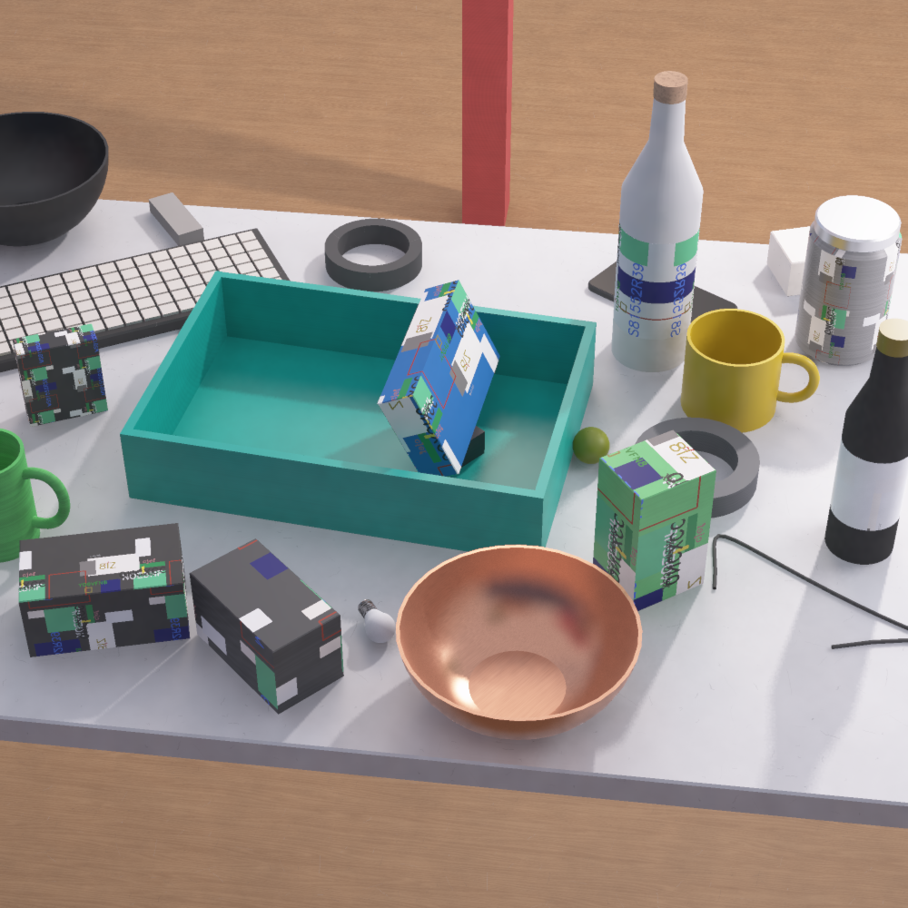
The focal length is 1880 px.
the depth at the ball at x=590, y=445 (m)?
1.71
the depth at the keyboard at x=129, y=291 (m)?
1.93
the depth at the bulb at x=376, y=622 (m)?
1.54
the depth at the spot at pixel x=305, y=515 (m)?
1.66
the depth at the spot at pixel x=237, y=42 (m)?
3.76
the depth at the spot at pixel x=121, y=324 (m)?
1.88
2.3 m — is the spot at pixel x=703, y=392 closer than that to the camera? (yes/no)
yes
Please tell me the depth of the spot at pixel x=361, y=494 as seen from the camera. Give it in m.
1.63
